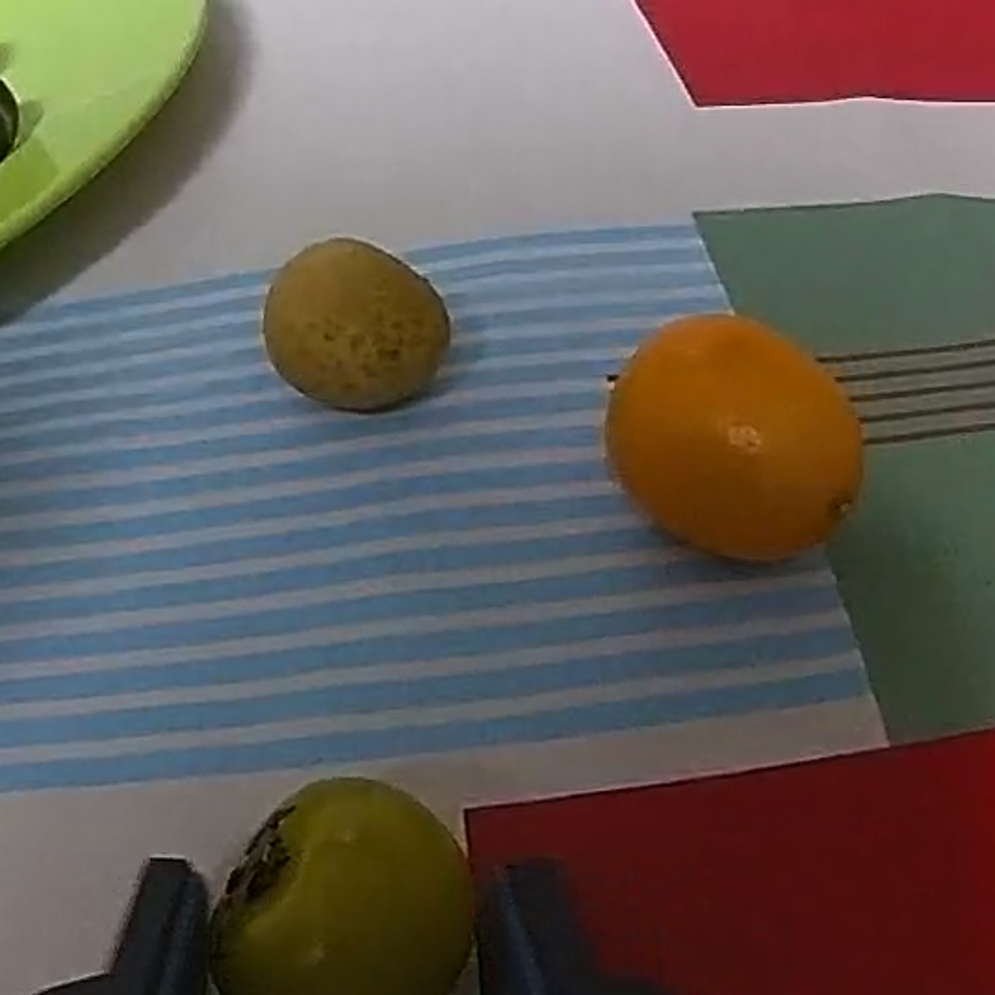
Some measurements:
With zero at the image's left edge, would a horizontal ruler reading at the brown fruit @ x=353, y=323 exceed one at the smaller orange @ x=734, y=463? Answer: no
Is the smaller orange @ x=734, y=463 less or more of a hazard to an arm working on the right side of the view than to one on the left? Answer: more
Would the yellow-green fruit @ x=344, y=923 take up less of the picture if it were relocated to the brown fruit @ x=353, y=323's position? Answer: yes
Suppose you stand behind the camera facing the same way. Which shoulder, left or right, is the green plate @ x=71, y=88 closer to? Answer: left
